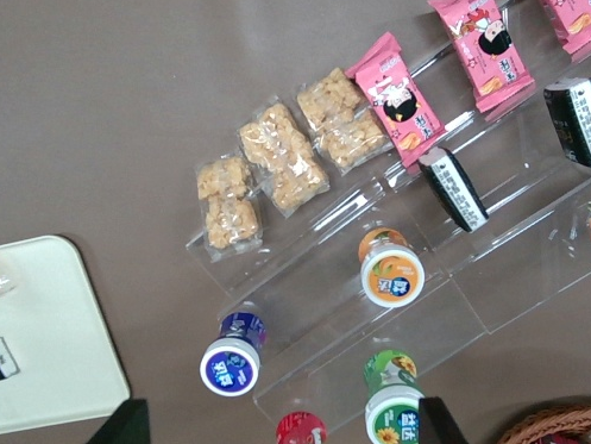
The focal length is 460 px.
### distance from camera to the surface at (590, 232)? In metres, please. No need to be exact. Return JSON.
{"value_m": 0.39}

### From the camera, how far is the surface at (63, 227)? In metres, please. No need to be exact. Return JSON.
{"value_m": 0.59}

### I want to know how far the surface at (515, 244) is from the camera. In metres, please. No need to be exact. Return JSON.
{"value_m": 0.54}

